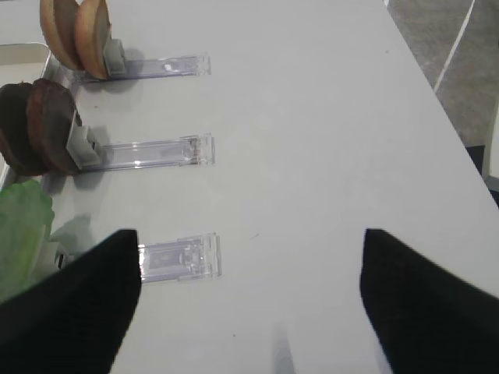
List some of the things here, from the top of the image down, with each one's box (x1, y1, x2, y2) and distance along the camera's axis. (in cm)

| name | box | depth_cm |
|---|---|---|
| white tray | [0, 43, 59, 189] | 51.2 |
| clear plastic rail | [75, 54, 211, 83] | 50.6 |
| brown toy patty | [27, 79, 79, 175] | 34.8 |
| brown toy patty | [0, 83, 47, 176] | 34.1 |
| clear plastic rail | [81, 134, 214, 172] | 41.9 |
| green toy lettuce | [0, 181, 55, 302] | 29.5 |
| clear plastic rail | [139, 233, 221, 283] | 34.3 |

